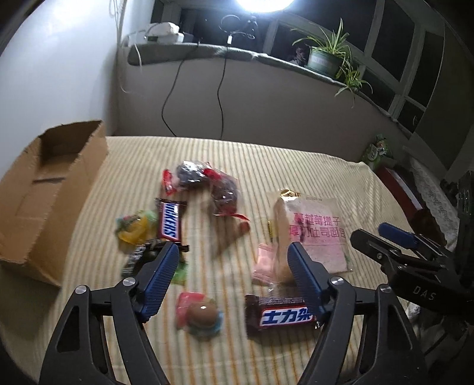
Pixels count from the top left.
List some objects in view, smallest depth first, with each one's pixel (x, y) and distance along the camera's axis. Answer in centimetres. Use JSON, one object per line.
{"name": "brown chocolate bar", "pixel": [261, 313], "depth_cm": 13.5}
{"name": "small pink packet", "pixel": [262, 273], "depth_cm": 17.7}
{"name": "brown chocolate bar", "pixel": [170, 212], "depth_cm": 19.0}
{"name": "bread package", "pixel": [317, 223], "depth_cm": 19.2}
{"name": "red clear snack packet", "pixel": [225, 193], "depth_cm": 20.7}
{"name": "red clear snack packet", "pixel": [187, 174], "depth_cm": 22.5}
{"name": "potted green plant", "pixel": [352, 82], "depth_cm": 41.6}

